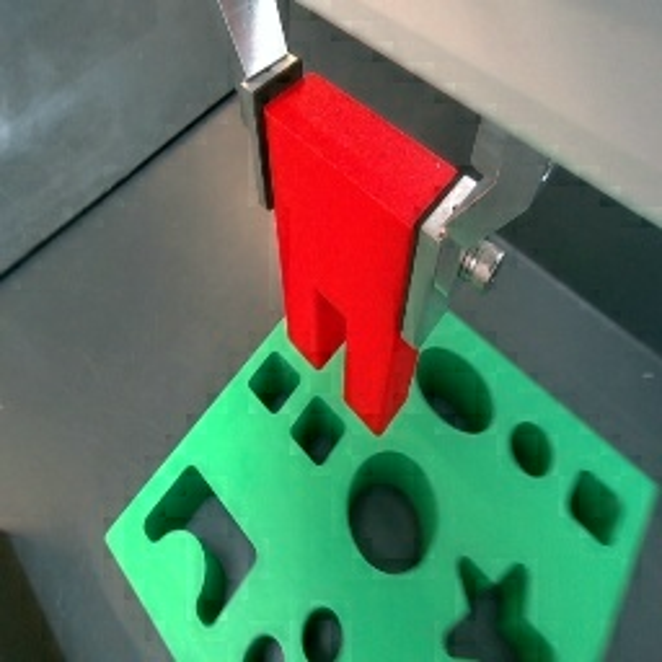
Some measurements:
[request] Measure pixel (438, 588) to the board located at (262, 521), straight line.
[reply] About 10 centimeters, straight-line.
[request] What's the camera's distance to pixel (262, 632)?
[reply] Approximately 21 centimeters.
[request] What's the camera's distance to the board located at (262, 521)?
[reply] Looks like 23 centimeters.
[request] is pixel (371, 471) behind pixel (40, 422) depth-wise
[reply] no
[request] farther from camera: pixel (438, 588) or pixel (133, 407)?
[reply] Pixel (133, 407), it's more distant.
